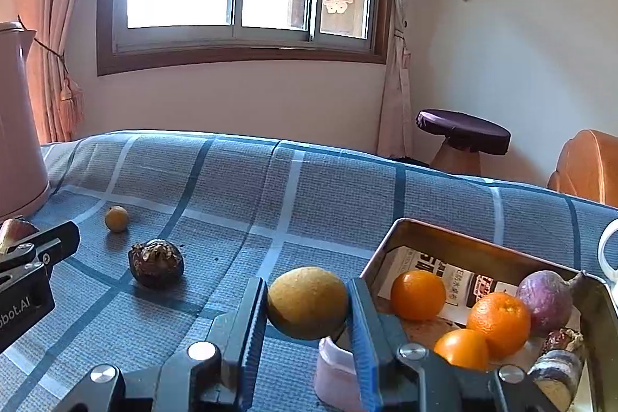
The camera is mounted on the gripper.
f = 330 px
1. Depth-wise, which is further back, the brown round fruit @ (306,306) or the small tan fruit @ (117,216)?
The small tan fruit
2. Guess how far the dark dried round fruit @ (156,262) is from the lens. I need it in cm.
22.6 cm
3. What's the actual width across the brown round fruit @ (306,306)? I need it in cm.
2.6 cm
